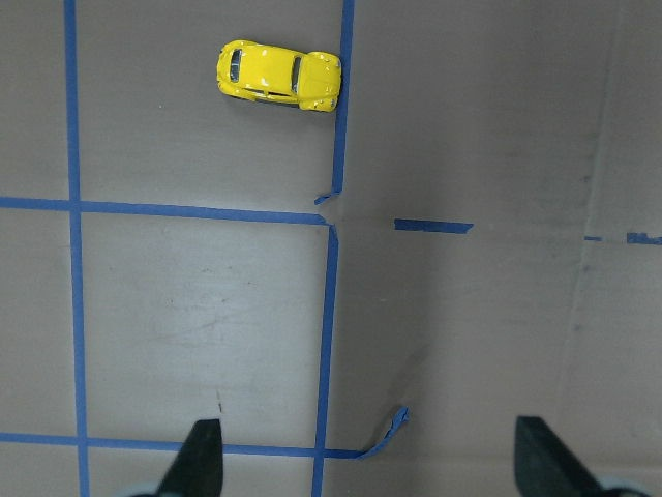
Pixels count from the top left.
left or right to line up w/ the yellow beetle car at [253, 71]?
left
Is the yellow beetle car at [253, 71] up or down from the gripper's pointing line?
up
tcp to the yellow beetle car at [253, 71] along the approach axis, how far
~25.5 centimetres
